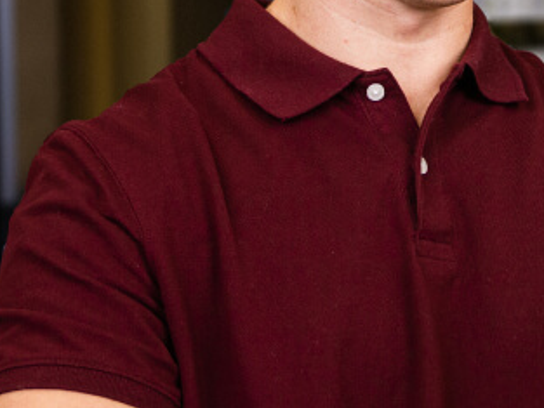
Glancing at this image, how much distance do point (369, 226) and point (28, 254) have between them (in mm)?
176

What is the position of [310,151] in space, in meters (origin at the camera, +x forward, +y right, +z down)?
(1.28, 0.02, -0.03)

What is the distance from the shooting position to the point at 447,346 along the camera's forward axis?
4.19 ft

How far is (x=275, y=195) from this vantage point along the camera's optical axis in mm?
1265

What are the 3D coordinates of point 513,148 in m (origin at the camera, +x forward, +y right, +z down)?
(1.31, 0.13, -0.03)

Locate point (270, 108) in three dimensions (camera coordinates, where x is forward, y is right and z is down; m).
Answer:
(1.27, 0.00, -0.05)

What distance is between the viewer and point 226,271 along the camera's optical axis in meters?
1.25

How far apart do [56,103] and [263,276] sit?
292 centimetres

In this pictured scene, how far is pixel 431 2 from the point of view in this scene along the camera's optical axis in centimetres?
126

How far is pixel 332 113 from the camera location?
1.29 meters

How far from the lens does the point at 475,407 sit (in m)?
1.29

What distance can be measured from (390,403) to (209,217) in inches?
5.3

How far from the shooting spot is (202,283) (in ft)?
4.12

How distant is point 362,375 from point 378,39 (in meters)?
0.18

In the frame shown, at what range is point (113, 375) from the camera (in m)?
1.19

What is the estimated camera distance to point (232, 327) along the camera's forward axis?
125cm
